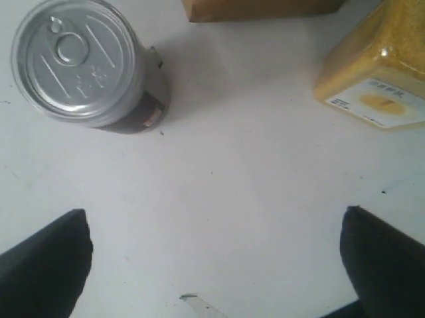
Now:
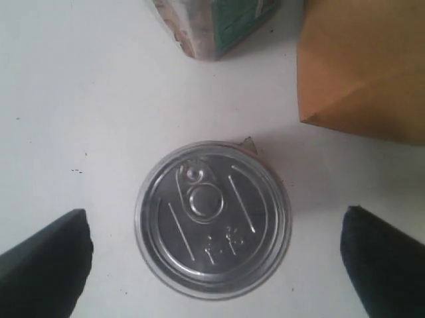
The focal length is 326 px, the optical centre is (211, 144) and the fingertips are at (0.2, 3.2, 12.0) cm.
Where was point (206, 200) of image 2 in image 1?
[71, 48]
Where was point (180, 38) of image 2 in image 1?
out of view
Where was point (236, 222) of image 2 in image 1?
[99, 62]
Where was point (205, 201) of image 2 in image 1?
[70, 48]
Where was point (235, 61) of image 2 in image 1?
out of view
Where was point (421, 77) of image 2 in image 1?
out of view
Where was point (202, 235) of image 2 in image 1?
[72, 76]
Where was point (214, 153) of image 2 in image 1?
[71, 6]
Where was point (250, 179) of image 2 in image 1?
[103, 24]
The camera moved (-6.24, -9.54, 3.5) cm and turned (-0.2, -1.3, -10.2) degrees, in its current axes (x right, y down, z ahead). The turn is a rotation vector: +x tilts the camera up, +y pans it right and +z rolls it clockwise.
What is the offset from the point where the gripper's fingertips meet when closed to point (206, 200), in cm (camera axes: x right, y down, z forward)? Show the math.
In image 1: (71, 48)
Lens distortion: small
With the camera's turn undone = (71, 48) rotated by (0.2, 1.3, 10.2) degrees = (99, 25)
Shift in y = 25 - 200 = -175 px
Pixels from centre = 25 - 144 = -119 px
Depth = (focal length * move down - pixels from centre * move ahead) / shift = (326 * (-9.54) - (-119) * 3.5) / (-175) = (-3110.04 - (-416.5)) / (-175) = -2693.54 / (-175) = 15.4 cm
Right of the camera = (x - centre x) * depth / focal length = (206 - 211) * 15.4 / 326 = -0.2 cm
Down from the camera = (y - centre y) * depth / focal length = (200 - 144) * 15.4 / 326 = 2.6 cm
Offset = (right, down, depth) - fingertips = (-0.2, 2.6, 15.4) - (0.2, 3.2, 12.0) = (-0.4, -0.6, 3.4) cm
Between the fingers? no
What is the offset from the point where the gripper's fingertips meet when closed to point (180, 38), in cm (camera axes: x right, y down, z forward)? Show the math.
In image 1: out of view, so can't triangulate
Depth ≈ 24.8 cm
Right of the camera = (x - centre x) * depth / focal length = (180 - 211) * 24.8 / 326 = -2.4 cm
Down from the camera = (y - centre y) * depth / focal length = (38 - 144) * 24.8 / 326 = -8.1 cm
Offset = (right, down, depth) - fingertips = (-2.4, -8.1, 24.8) - (0.2, 3.2, 12.0) = (-2.6, -11.3, 12.8) cm
Between the fingers? no
